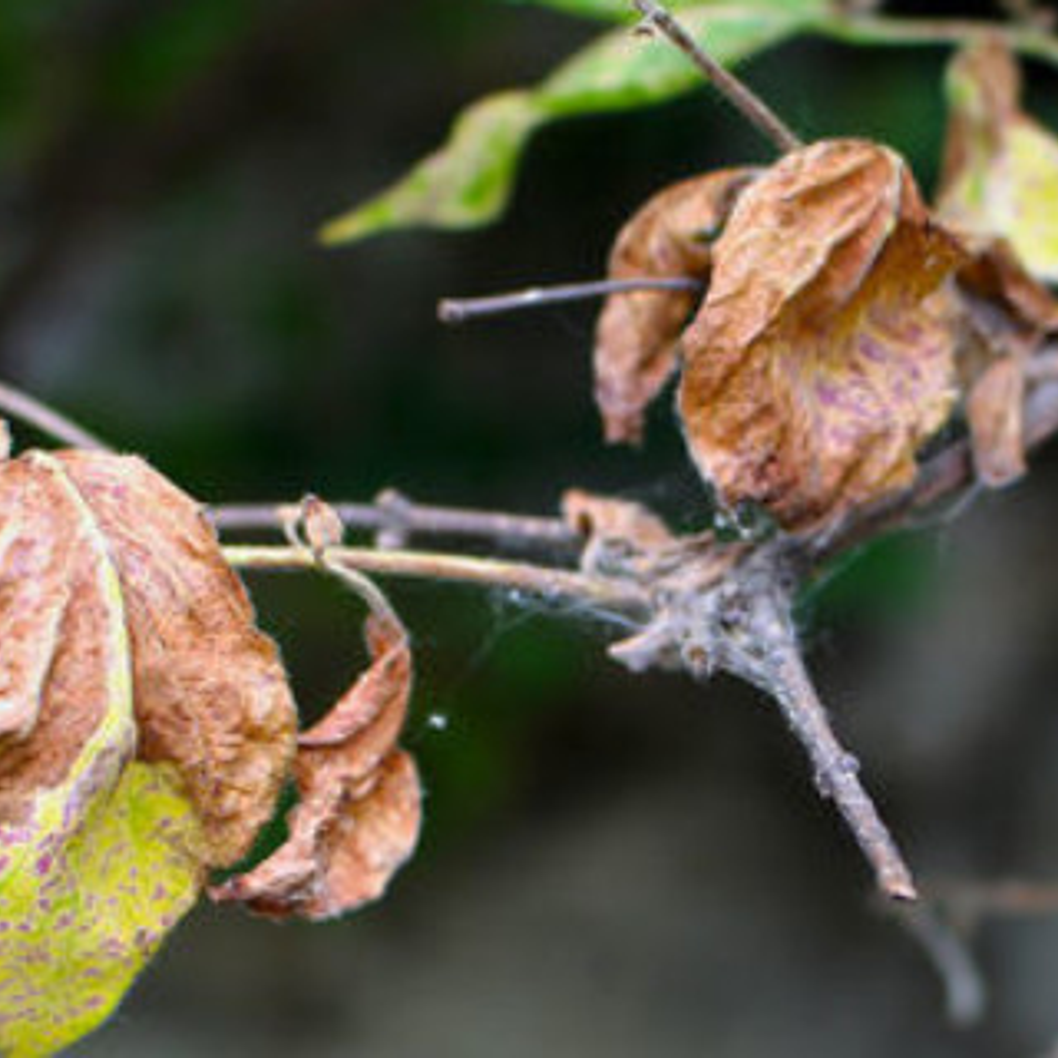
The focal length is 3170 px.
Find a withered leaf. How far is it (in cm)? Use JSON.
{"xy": [821, 335], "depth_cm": 24.5}
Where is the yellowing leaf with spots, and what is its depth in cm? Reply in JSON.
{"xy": [1016, 170], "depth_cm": 28.3}
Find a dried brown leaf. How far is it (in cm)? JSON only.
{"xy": [61, 643], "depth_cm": 22.1}
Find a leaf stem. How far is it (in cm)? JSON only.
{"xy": [269, 557], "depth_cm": 23.2}
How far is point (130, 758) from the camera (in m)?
0.223
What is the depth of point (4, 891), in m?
0.217
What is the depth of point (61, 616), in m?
0.221
